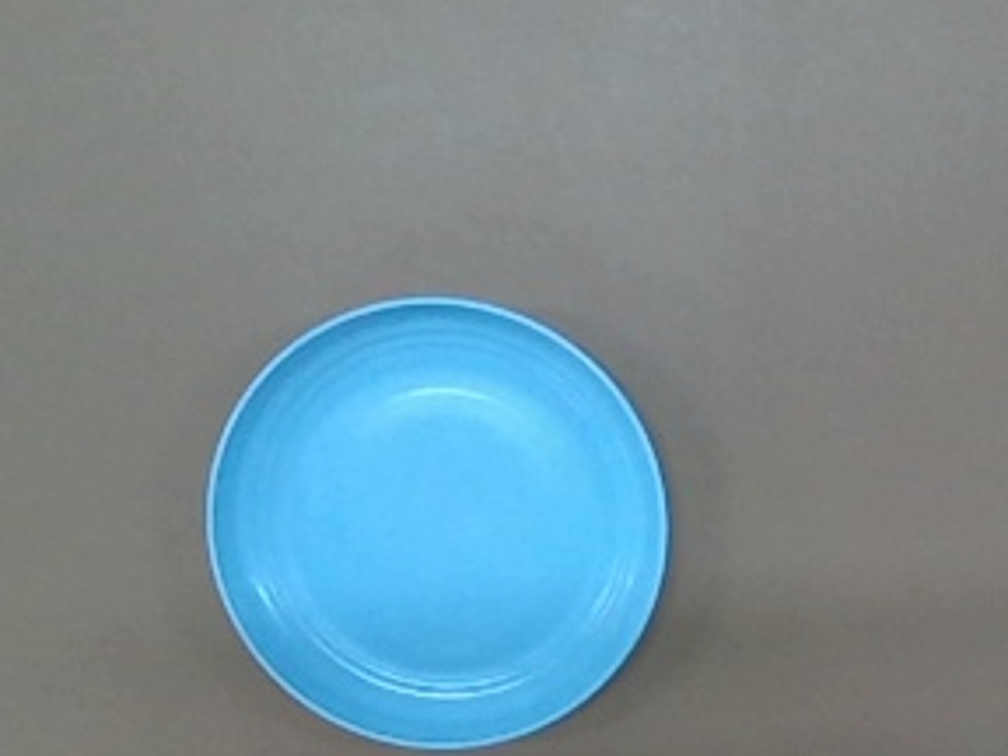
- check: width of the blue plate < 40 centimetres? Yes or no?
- yes
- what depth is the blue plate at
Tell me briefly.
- About 60.2 centimetres.
